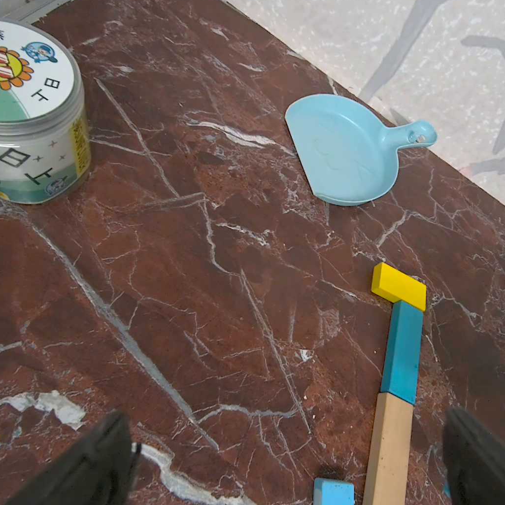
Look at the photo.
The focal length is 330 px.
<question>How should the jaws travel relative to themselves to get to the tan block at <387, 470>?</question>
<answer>0.084 m right / 0.193 m down / 0.100 m forward</answer>
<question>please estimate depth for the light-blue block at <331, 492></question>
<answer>0.249 m</answer>
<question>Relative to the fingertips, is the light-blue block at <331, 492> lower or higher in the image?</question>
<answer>lower</answer>
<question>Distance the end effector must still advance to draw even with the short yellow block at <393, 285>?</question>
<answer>0.233 m</answer>
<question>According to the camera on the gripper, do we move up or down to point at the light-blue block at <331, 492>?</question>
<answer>down</answer>
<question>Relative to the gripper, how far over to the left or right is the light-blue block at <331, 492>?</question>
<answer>0.035 m right</answer>
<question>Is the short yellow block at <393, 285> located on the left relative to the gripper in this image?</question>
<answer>no</answer>
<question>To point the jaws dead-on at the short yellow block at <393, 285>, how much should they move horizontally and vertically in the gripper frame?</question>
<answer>0.116 m right / 0.113 m down</answer>
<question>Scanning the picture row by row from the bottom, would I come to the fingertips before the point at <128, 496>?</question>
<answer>no</answer>
